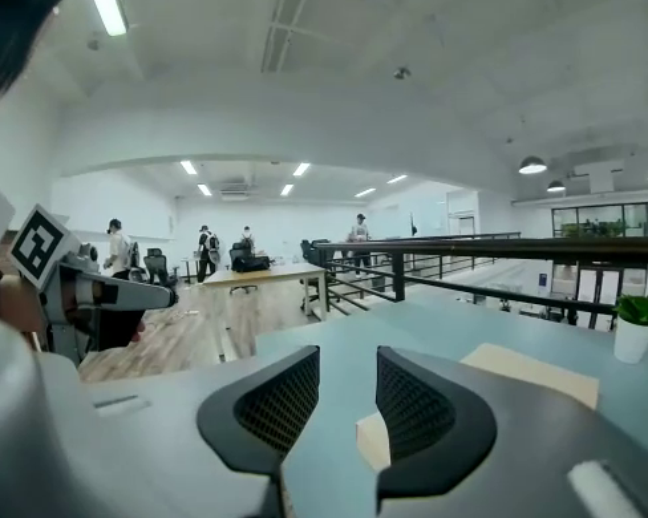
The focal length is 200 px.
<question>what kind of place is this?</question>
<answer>Open-plan office or workspace</answer>
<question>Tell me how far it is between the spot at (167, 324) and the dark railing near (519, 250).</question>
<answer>3.77 meters</answer>
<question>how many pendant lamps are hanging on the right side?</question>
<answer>There are two pendant lamps.</answer>
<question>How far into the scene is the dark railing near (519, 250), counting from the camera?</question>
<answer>0.54 meters</answer>
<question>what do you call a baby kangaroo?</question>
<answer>A joey</answer>
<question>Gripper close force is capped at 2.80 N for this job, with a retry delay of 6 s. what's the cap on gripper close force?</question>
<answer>The close force is capped at 2.80 N.</answer>
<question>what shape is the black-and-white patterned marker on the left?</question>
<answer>The marker is square.</answer>
